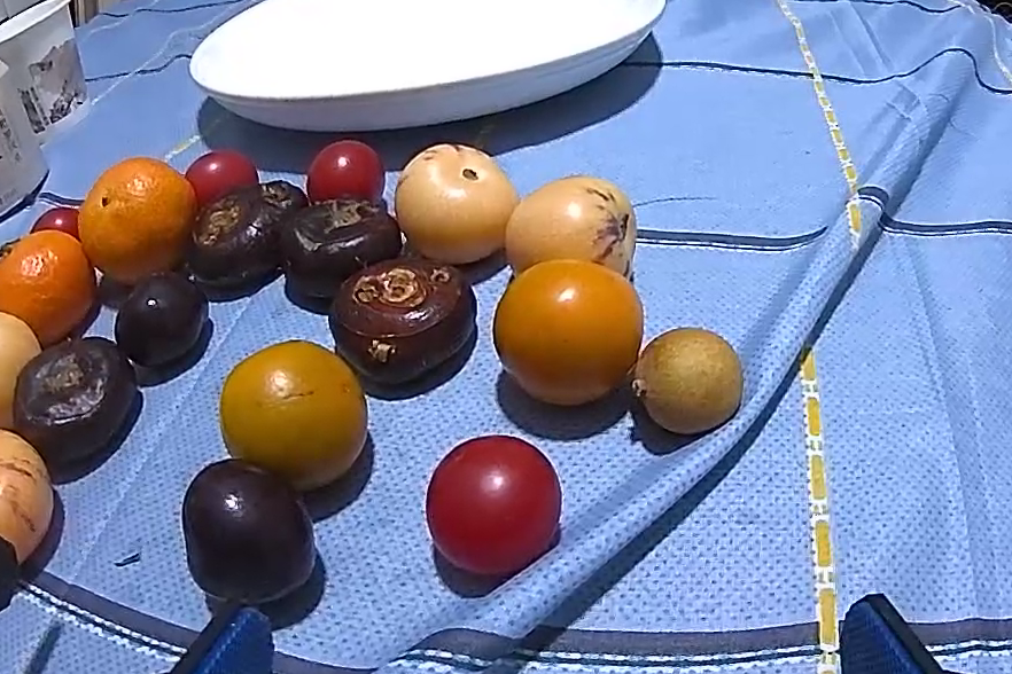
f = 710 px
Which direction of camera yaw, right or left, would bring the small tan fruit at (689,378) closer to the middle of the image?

Right

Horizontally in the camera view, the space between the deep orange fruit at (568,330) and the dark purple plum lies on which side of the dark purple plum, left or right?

Right

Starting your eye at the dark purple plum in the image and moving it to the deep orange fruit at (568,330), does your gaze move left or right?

Right

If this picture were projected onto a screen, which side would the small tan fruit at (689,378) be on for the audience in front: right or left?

Right

